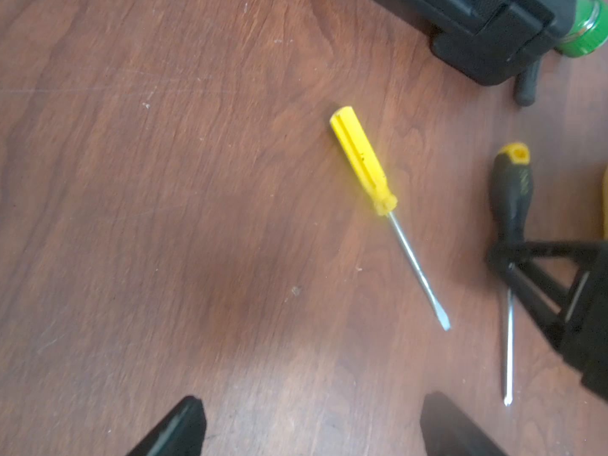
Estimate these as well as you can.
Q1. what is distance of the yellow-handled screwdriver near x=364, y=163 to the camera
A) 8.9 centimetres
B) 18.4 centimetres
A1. B) 18.4 centimetres

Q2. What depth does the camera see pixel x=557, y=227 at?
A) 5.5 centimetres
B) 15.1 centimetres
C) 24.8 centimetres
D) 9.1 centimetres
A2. C) 24.8 centimetres

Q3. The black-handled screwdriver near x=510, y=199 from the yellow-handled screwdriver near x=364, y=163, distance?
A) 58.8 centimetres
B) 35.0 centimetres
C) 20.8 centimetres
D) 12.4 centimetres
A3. D) 12.4 centimetres

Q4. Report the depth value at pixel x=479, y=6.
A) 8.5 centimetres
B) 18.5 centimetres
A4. B) 18.5 centimetres

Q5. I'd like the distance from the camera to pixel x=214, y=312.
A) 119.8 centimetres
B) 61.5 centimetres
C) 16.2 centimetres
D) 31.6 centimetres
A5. C) 16.2 centimetres

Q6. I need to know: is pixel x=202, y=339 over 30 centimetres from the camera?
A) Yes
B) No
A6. B) No

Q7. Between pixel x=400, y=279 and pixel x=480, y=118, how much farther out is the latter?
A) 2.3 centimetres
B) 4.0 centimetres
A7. B) 4.0 centimetres

